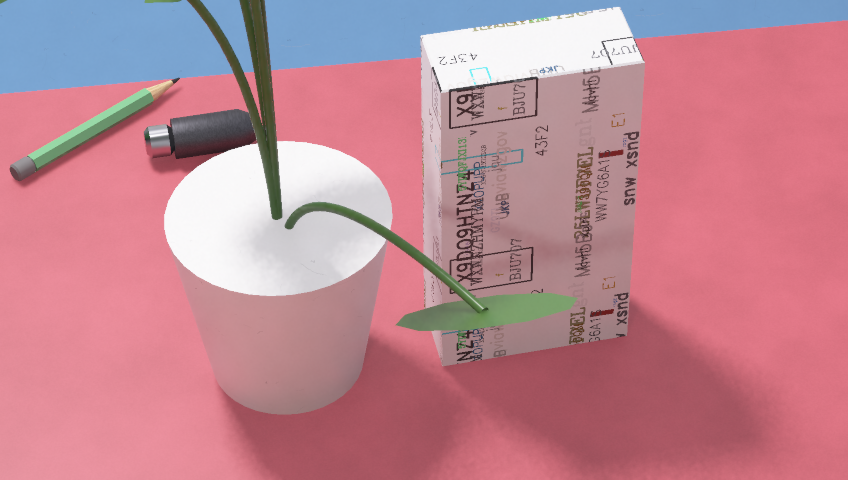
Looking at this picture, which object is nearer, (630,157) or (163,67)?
(630,157)

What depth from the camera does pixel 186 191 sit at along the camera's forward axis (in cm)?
108.4

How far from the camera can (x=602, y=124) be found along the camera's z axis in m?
1.048

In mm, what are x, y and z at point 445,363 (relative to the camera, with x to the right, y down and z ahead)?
(10, 56, 1126)

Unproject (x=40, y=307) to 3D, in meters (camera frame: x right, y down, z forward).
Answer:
(-0.179, 0.032, 1.158)

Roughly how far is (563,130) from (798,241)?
7.53 inches

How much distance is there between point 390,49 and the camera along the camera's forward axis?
2.438 meters

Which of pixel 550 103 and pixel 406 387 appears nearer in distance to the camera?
pixel 550 103

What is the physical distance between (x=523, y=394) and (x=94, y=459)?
0.634 ft

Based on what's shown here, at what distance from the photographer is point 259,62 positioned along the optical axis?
1.008 m

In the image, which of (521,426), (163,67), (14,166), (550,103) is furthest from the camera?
(163,67)

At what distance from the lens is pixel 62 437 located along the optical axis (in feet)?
3.604

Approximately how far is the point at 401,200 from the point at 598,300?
13.6 cm

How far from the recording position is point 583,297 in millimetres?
1117

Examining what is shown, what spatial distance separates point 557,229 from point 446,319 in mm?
143

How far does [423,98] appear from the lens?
1062 mm

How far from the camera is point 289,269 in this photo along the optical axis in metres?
1.047
